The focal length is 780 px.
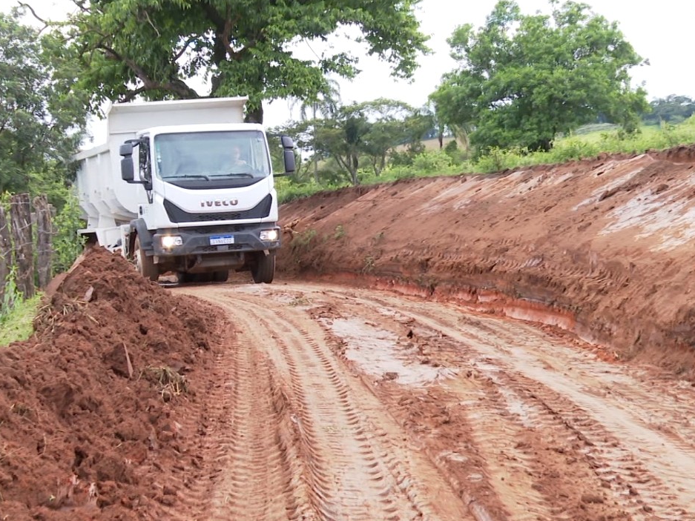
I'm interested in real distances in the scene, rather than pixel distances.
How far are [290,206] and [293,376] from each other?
17843 millimetres

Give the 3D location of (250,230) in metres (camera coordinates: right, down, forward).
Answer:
(-1.73, -0.53, 13.74)

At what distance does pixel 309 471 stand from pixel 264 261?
10345 mm

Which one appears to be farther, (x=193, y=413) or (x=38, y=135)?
(x=38, y=135)

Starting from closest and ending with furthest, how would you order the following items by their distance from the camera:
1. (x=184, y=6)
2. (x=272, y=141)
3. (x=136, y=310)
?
(x=136, y=310), (x=184, y=6), (x=272, y=141)

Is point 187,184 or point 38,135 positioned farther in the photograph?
point 38,135

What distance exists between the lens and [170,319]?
876cm

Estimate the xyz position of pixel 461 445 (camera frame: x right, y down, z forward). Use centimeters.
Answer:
(74, 120, 507)

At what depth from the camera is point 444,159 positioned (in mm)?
24374

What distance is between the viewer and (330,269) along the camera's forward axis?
17.1 meters

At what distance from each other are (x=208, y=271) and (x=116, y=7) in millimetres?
9347

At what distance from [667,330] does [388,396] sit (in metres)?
2.97

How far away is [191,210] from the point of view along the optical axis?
13260 mm

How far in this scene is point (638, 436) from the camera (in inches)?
208

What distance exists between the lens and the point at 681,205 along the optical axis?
996 cm

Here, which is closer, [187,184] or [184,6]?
[187,184]

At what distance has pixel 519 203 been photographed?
13802 millimetres

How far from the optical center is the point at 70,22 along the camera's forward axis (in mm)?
22138

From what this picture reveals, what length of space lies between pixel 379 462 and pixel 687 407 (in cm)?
273

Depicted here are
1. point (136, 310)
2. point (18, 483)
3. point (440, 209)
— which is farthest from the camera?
point (440, 209)

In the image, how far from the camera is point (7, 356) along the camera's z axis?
5.14 m

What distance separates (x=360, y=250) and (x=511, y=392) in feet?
33.5

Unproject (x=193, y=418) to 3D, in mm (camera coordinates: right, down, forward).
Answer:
(-1182, 1216, 5938)
